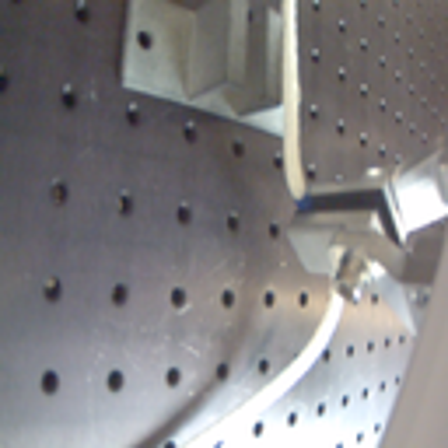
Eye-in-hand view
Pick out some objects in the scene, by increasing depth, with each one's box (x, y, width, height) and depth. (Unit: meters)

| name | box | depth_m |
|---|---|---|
| silver metal bracket | [122, 0, 162, 136] | 0.121 |
| white tube | [284, 0, 20, 200] | 0.132 |

